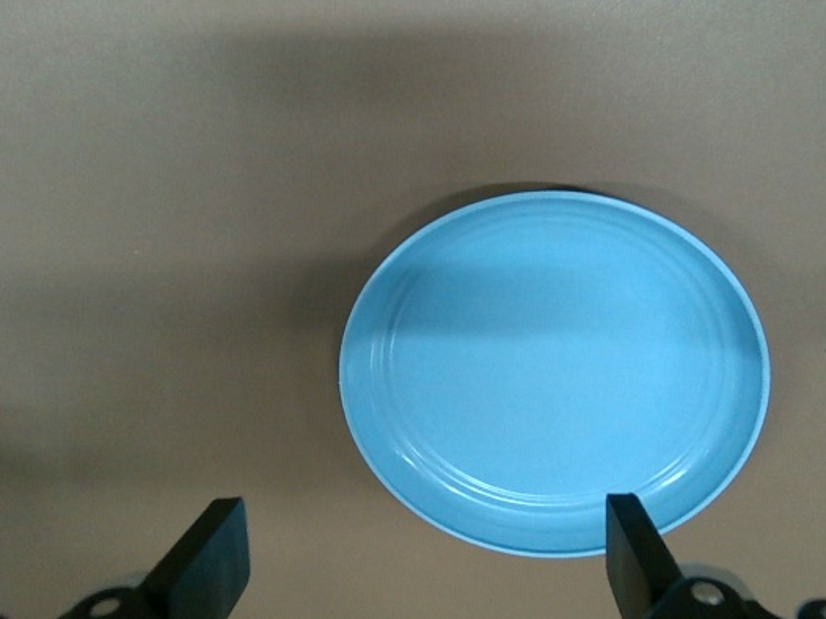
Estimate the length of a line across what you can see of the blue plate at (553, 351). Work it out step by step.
True span ~ 19.3 cm
Edge pixels: (355, 440), (752, 305)
Span in the image = sqrt((752 - 355)**2 + (440 - 305)**2) = 419 px
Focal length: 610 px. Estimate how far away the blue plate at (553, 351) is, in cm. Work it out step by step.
Distance from the camera = focal length * true span / span in the image = 610 * 19.3 / 419 = 28.1 cm
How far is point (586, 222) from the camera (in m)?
0.261
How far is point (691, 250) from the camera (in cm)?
25.0
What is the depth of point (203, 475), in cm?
35.4
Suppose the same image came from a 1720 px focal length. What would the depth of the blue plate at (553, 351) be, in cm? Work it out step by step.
Distance from the camera = focal length * true span / span in the image = 1720 * 19.3 / 419 = 79.2 cm
